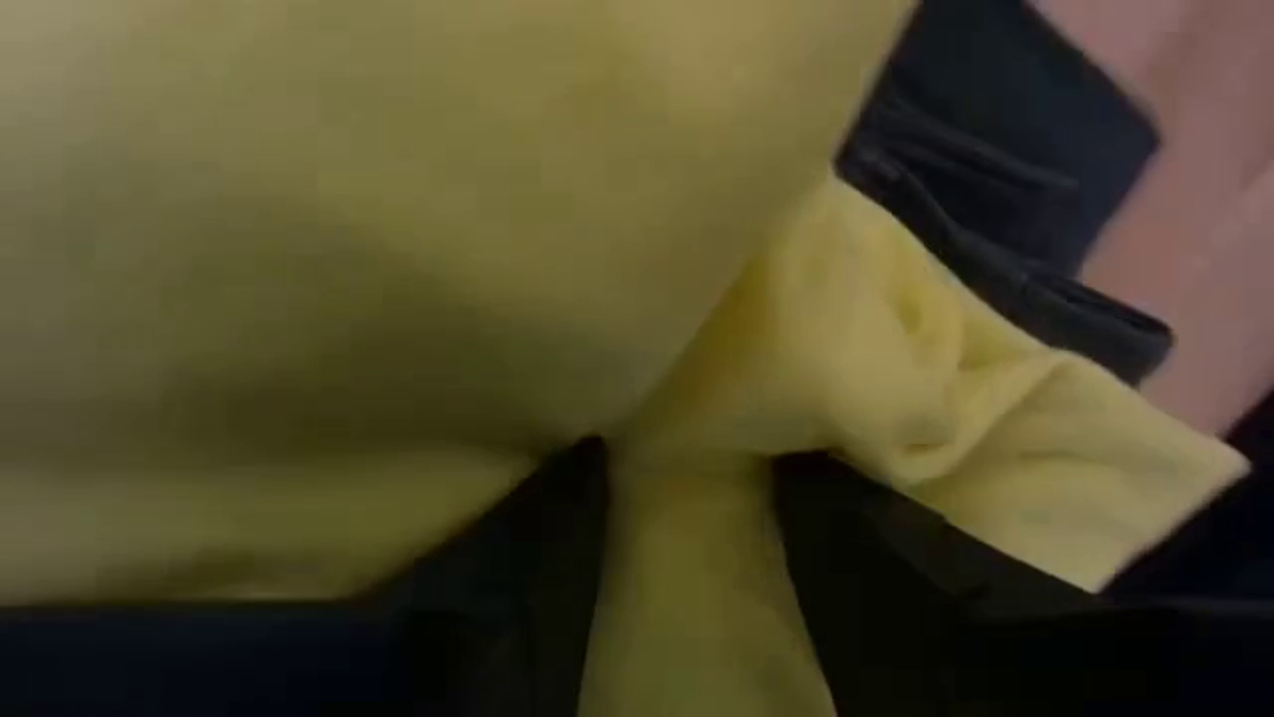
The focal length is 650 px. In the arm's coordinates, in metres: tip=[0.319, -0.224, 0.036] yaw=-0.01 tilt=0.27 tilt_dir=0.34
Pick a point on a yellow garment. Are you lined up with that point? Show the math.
Yellow garment: at (687, 548)
Where the gripper would land: (702, 478)
Offset right in the picture ≈ -0.005 m
Offset up in the picture ≈ -0.008 m
Picture right, in the arm's axes = (cos(yaw), sin(yaw)) = (cos(-0.01), sin(-0.01)) = (1.000, -0.010)
Picture up, in the arm's axes = (-sin(yaw), cos(yaw)) = (0.010, 1.000)
Move = offset right × picture right + offset up × picture up = -0.005 × (1.000, -0.010) + (-0.008) × (0.010, 1.000) = (-0.005, -0.008) m
Target = tip + move = (0.319, -0.224) + (-0.005, -0.008) = (0.314, -0.232) m
Distance to move = √((-0.005)² + (-0.008)²) = 0.009 m
Lined up (within 0.02 m)? 0.009 < 0.02, so yes
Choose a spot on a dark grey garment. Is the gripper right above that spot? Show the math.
Dark grey garment: at (1036, 299)
Where the gripper would land: (702, 478)
Offset right in the picture ≈ 0.081 m
Offset up in the picture ≈ 0.025 m
Picture right, in the arm's axes = (cos(yaw), sin(yaw)) = (cos(-0.01), sin(-0.01)) = (1.000, -0.010)
Picture up, in the arm's axes = (-sin(yaw), cos(yaw)) = (0.010, 1.000)
Move = offset right × picture right + offset up × picture up = 0.081 × (1.000, -0.010) + 0.025 × (0.010, 1.000) = (0.081, 0.024) m
Target = tip + move = (0.319, -0.224) + (0.081, 0.024) = (0.400, -0.200) m
Distance to move = √(0.081² + 0.024²) = 0.084 m
Lined up (within 0.02 m)? 0.084 ≥ 0.02, so no
